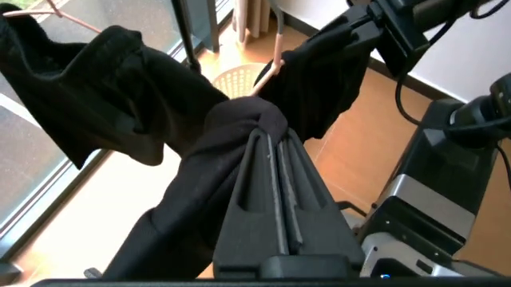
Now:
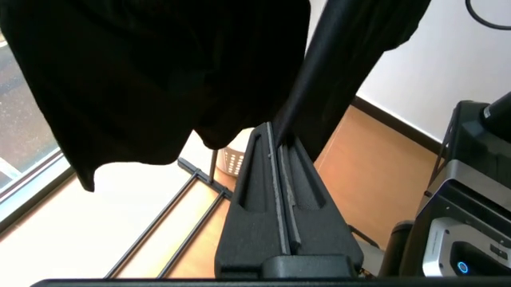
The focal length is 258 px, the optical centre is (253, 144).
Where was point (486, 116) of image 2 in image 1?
[451, 123]
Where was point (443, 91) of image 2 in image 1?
[470, 49]
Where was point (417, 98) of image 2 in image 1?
[439, 58]
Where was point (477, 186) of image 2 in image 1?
[418, 202]
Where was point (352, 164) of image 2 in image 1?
[363, 133]
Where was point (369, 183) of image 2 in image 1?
[380, 153]
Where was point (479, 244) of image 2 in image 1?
[406, 260]
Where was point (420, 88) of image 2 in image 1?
[443, 47]
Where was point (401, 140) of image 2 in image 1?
[422, 103]
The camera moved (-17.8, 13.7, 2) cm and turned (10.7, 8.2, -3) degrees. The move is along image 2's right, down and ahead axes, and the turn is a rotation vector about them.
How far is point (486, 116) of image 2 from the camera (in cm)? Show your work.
Match in image 1: (451, 123)
Lens distortion: too large to triangulate
Depth by eye: about 54.4 cm
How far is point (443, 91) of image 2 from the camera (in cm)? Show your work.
Match in image 1: (470, 49)
Lens distortion: small
Without the rotation = (470, 49) rotated by (-10.7, -8.2, 3) degrees = (409, 116)
Parallax in x = 409 - 443 = -34 px
Pixels from centre = 409 - 253 = 156 px
Depth = (focal length * move right - pixels from centre * move ahead) / parallax = (258 * (-17.8) - 156 * 2) / (-34) = (-4592.4 - 312) / (-34) = -4904.4 / (-34) = 144.2 cm
